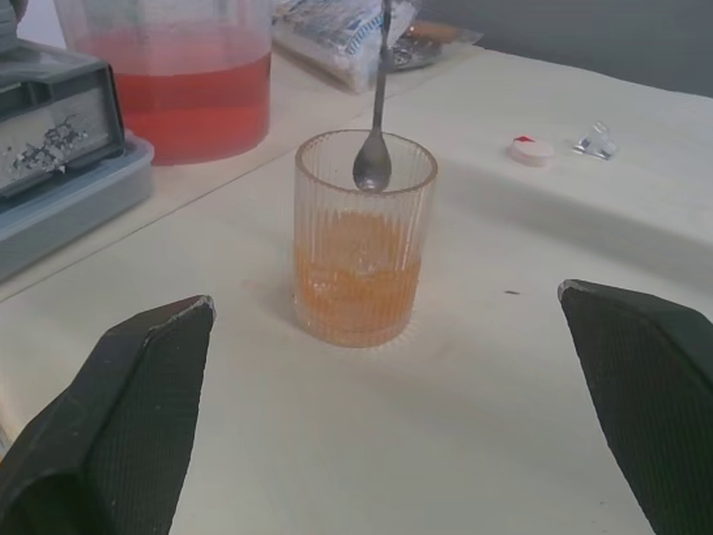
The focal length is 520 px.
Give me the range from the camera to point (x=171, y=458). Report lengths in centimeters.
Approx. 7.5 cm.

what is the distance from camera to point (x=425, y=384) minus the distance to point (x=58, y=419)
Report lengths in centimeters.
Approx. 19.7 cm.

Looking at this photo, what's the depth of point (x=16, y=97) in centimeters?
Approx. 28.3 cm.

Which has more distance from the camera: point (x=277, y=274) or point (x=439, y=486)?
Point (x=277, y=274).

Camera-to-point (x=248, y=22) range in centimeters?
Approx. 39.5 cm.

How far apart are point (x=277, y=274) and point (x=171, y=458) in real space, point to point in centimeters?
Approx. 24.6 cm.

